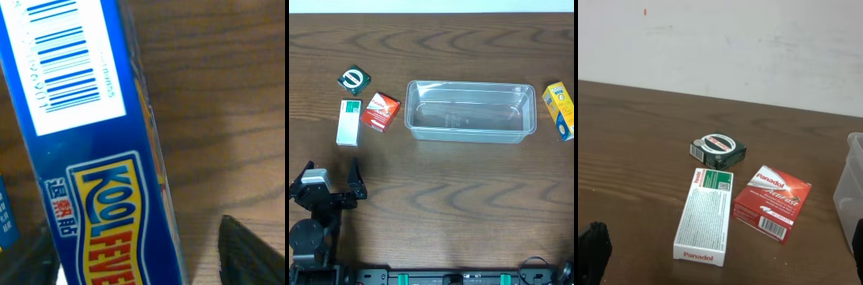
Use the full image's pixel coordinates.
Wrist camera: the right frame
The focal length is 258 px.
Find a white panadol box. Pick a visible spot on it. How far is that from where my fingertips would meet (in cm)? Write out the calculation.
Where the fingertips would meet: pixel (723, 234), depth ~ 9.5 cm
White panadol box: pixel (706, 213), depth ~ 27.9 cm
Ahead = object depth - fingertip depth = 27.9 - 9.5 = 18.4 cm
Right of the fingertips ~ -2.0 cm
Down from the fingertips ~ 4.3 cm
Total distance = sqrt(ahead**2 + right**2 + down**2) = sqrt(18.4**2 + (-2.0)**2 + 4.3**2) = 19.0 cm
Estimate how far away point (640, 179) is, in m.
0.35
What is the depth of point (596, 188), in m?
0.32
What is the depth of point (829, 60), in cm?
54.7
